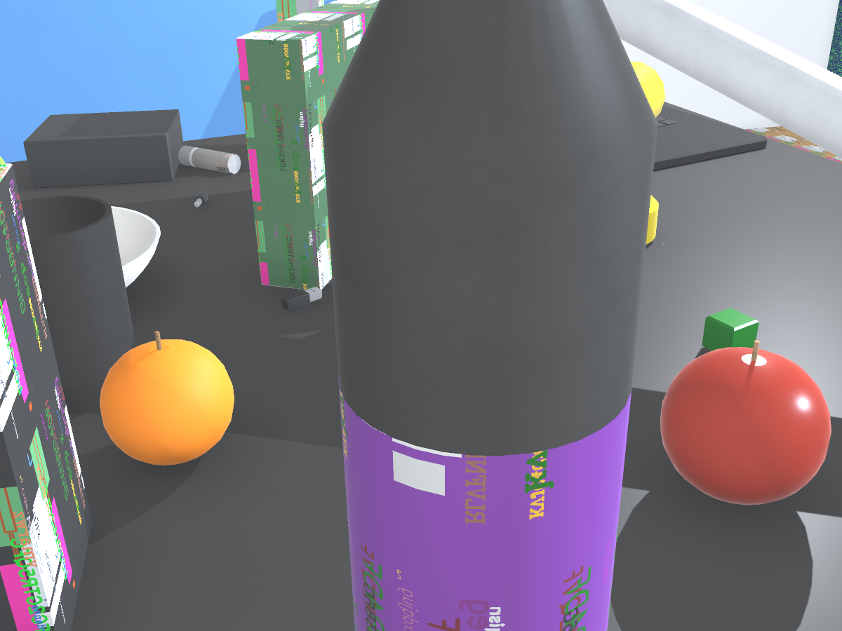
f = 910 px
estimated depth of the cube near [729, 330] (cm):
58.6
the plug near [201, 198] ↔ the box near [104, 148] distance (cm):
13.3
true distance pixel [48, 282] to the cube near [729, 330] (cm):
41.3
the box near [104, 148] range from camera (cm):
92.3
